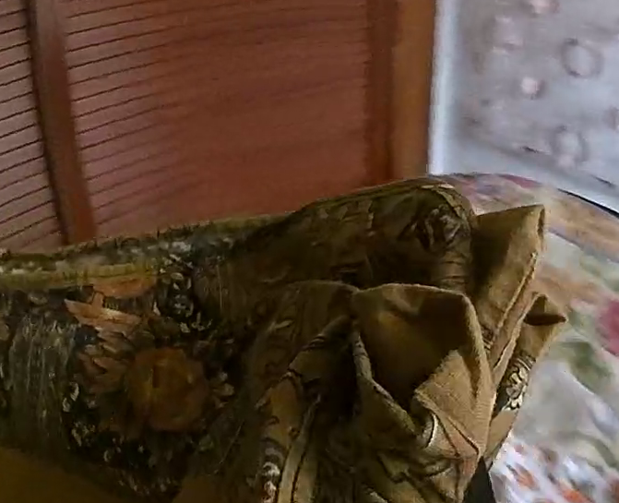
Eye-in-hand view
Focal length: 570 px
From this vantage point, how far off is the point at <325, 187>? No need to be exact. 1.2 m.
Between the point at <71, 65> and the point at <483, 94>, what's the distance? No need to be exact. 1.7 m.
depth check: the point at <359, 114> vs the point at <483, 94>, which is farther The point at <483, 94>.
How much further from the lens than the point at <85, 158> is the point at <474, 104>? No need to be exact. 1.3 m.
